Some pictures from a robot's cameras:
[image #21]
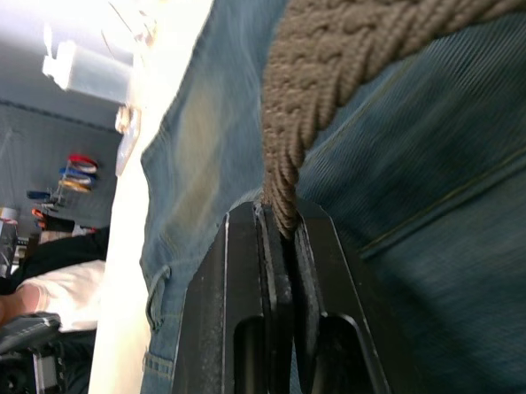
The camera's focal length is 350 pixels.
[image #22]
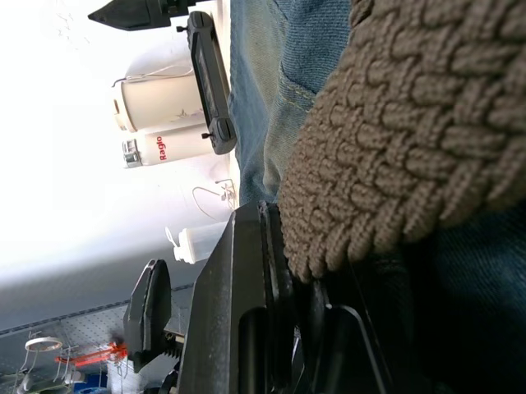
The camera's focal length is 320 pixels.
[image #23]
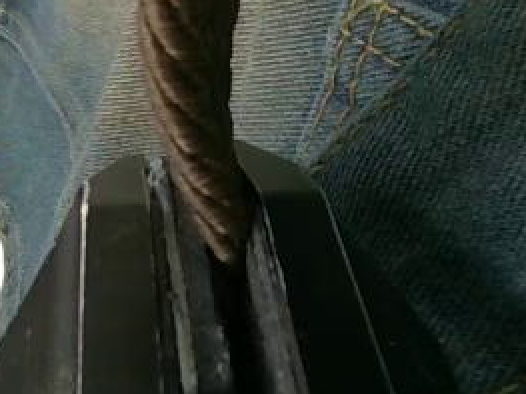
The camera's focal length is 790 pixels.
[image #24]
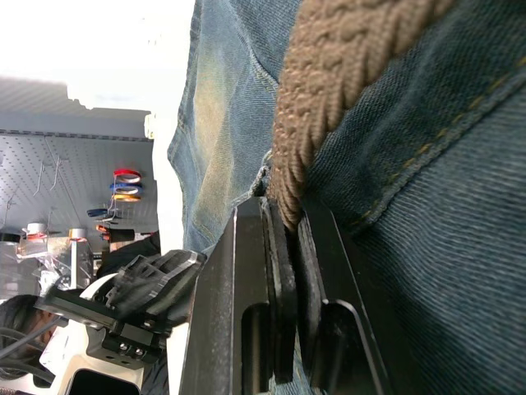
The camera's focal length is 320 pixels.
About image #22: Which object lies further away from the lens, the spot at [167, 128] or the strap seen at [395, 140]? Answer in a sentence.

The spot at [167, 128] is more distant.

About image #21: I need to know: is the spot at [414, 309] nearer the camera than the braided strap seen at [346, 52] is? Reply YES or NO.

NO.

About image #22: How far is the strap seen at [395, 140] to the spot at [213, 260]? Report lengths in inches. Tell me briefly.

approx 1.6 in

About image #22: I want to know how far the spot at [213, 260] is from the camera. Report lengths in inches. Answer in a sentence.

The camera is 2.6 in from the spot at [213, 260].

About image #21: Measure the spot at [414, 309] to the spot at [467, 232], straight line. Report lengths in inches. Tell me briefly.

Around 0.9 in.

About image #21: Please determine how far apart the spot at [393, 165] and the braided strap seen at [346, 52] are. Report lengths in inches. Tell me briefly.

2.0 in or so.

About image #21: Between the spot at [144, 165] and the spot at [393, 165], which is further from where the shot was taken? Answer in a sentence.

That would be the spot at [144, 165].

